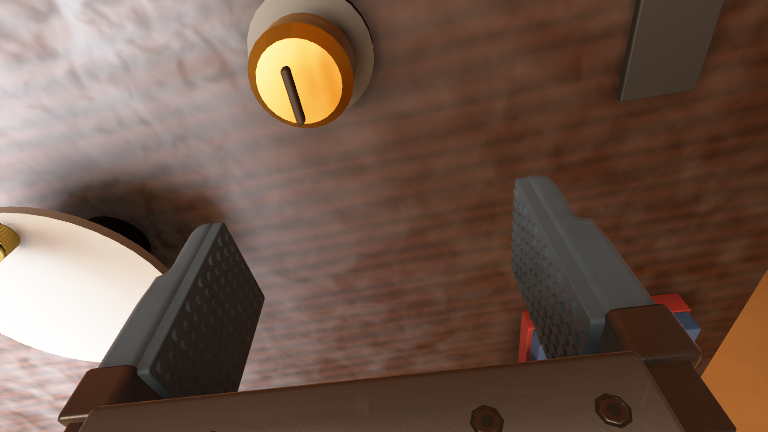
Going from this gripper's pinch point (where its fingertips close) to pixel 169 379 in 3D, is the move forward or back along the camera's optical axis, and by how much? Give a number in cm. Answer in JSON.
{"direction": "back", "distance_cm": 4.3}

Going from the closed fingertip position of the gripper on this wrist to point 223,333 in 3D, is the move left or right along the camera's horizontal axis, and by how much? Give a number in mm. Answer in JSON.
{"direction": "left", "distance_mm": 44}

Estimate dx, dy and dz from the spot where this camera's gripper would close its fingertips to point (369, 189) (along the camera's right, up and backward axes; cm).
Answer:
(-1.1, 3.6, -24.7)

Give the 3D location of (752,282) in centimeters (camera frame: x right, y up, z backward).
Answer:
(44.9, -8.1, -47.1)

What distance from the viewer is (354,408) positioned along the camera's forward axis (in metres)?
0.062

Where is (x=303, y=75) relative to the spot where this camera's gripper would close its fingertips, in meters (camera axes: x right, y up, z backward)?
(-0.047, 0.097, -0.110)

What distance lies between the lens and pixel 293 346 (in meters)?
0.535

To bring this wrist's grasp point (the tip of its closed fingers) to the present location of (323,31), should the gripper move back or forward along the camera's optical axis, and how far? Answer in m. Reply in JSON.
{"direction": "forward", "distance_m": 0.102}

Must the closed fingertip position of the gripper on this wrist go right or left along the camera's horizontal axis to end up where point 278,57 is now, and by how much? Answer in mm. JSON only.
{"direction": "left", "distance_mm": 61}

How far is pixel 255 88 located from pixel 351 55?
0.218 feet

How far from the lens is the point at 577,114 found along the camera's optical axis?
335mm

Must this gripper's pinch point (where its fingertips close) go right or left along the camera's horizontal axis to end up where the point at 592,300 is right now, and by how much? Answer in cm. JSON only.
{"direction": "right", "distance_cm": 4.5}

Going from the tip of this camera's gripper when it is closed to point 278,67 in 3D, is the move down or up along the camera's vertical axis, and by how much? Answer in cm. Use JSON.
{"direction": "up", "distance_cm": 10.1}

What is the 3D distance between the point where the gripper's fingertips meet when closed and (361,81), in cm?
20.6

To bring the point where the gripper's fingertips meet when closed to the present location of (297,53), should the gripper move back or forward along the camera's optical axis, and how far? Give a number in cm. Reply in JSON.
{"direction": "forward", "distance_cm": 10.2}

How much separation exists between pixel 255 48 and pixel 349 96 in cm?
6.4

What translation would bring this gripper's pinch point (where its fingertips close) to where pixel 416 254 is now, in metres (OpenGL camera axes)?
(0.039, -0.033, -0.302)

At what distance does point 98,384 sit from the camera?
0.080m

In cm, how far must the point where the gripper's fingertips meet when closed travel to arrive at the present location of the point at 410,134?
22.9

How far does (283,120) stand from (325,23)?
0.068 m
